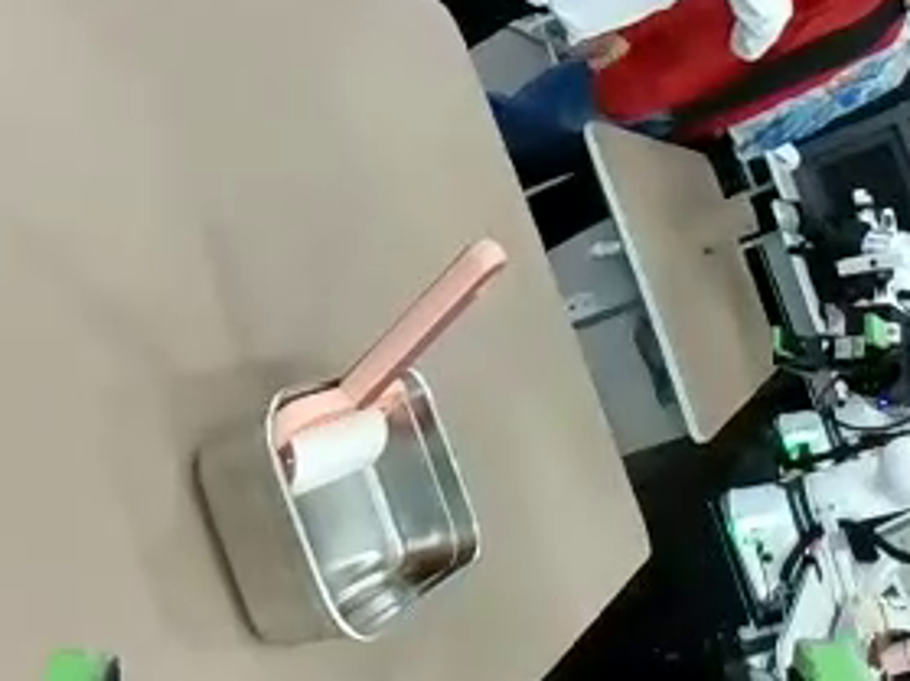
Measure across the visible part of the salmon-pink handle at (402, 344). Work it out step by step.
Physical span ≈ 10.5 cm
Opposite edges: (350, 399), (497, 246)
Span in pixels = √((497 - 350)² + (399 - 246)²) = 212 px
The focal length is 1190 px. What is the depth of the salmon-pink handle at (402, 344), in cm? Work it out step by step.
Distance = focal length × physical span / span in pixels = 1190 × 10.5 / 212 = 58.9 cm
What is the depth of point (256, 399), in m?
0.632
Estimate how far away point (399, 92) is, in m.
0.964
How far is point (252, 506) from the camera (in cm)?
53.8
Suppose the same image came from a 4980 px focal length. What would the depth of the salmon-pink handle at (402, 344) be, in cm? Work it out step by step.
Distance = focal length × physical span / span in pixels = 4980 × 10.5 / 212 = 246.7 cm
